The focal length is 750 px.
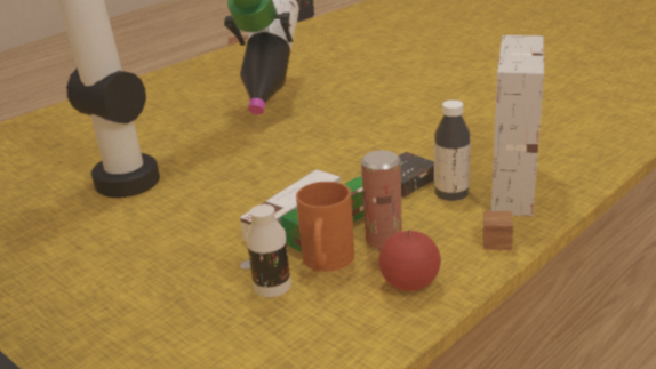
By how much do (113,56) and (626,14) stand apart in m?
1.403

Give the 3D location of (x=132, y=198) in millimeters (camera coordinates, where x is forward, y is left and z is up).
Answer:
(1238, 318, -23)

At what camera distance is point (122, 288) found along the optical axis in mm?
1012

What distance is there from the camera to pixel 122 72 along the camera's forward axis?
117.0 cm

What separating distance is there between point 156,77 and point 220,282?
875 mm

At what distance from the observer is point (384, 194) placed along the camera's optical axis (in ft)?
3.277

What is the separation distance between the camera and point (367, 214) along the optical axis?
3.369 ft

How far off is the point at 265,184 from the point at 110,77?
291 mm

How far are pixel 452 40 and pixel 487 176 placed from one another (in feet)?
2.397

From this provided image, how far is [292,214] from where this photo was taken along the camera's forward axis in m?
1.060

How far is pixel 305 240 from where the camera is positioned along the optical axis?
1.001m

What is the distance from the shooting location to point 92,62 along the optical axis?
1151 millimetres

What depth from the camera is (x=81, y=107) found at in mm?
1199

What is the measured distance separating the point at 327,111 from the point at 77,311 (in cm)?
69.5

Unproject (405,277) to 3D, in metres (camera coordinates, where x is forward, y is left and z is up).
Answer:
(0.917, -0.096, -0.115)

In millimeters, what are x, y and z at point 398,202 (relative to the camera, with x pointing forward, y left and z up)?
(1016, -97, -25)

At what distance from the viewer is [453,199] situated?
115.2 centimetres
